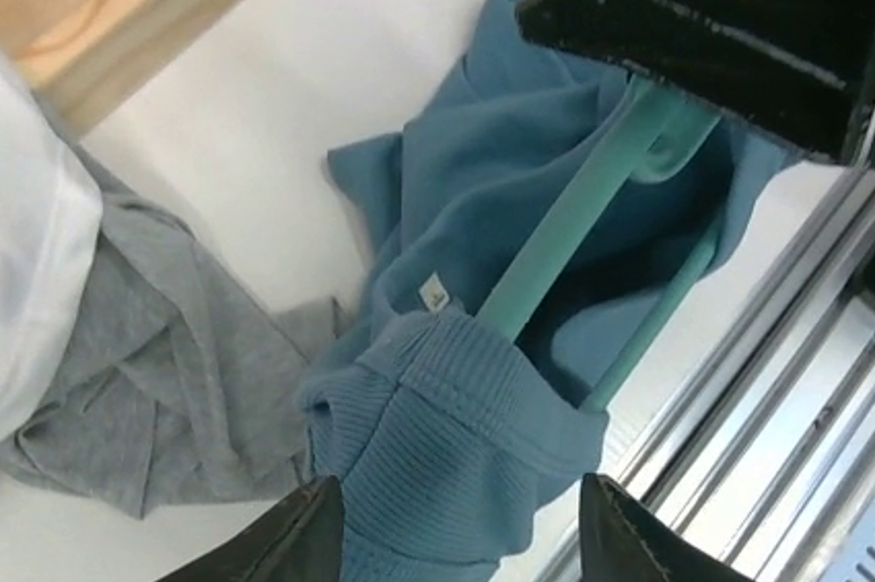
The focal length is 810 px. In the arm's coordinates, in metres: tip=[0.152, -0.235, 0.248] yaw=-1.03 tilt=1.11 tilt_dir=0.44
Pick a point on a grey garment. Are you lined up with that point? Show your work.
Grey garment: pixel (165, 410)
Spot straight below the gripper: (442, 501)
Offset right in the picture ≈ -0.091 m
Offset up in the picture ≈ 0.057 m
Picture right, in the arm's axes = (cos(yaw), sin(yaw)) = (cos(-1.03), sin(-1.03)) = (0.515, -0.857)
Picture up, in the arm's axes = (-sin(yaw), cos(yaw)) = (0.857, 0.515)
Move = offset right × picture right + offset up × picture up = -0.091 × (0.515, -0.857) + 0.057 × (0.857, 0.515) = (0.002, 0.107) m
New position = tip + move = (0.152, -0.235) + (0.002, 0.107) = (0.154, -0.128) m
Distance to move = √(0.002² + 0.107²) = 0.107 m
Lined up (within 0.02 m)? 0.107 ≥ 0.02, so no
